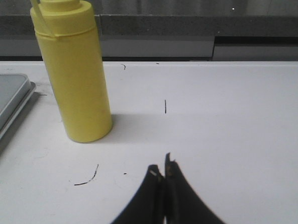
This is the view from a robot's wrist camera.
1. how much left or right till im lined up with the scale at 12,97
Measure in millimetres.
Roughly 208 millimeters to the left for the scale at 12,97.
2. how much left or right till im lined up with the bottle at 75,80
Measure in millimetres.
Roughly 95 millimeters to the left for the bottle at 75,80.
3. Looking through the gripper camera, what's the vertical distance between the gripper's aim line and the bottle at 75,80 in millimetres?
Around 11 millimeters up, I think.
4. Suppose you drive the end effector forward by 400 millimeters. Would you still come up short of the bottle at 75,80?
no
